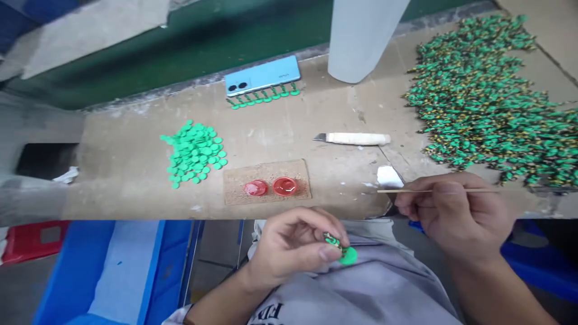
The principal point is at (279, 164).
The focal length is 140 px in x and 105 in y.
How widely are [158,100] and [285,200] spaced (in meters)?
0.467

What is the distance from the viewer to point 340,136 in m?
0.231

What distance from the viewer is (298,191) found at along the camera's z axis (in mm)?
235

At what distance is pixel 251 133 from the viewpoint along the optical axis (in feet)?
0.937

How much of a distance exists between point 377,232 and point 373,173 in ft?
0.687

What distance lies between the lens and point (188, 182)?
11.74 inches

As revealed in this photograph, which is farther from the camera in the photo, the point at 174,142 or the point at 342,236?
the point at 174,142

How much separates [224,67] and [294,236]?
48.2cm

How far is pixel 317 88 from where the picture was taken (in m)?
0.271

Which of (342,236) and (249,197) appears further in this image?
(249,197)

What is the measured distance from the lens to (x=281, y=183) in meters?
0.242

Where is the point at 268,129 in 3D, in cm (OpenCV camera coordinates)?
(-2.2, -9.0, 27.7)

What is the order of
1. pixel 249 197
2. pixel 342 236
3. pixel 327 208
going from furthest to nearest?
pixel 249 197, pixel 327 208, pixel 342 236

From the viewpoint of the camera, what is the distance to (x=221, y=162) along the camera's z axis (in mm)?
285

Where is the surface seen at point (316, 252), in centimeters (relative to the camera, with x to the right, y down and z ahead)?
(2.9, 9.4, 11.2)

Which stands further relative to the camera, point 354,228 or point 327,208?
point 354,228

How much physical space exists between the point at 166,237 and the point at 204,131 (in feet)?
1.490

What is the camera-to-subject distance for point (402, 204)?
0.541 ft

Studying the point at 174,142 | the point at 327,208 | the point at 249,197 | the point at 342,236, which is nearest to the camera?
the point at 342,236

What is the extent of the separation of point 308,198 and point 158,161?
1.178 feet

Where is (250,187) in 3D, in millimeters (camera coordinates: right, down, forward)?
(-46, 49, 220)

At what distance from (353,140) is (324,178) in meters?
0.093

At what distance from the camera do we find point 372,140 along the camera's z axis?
0.213m
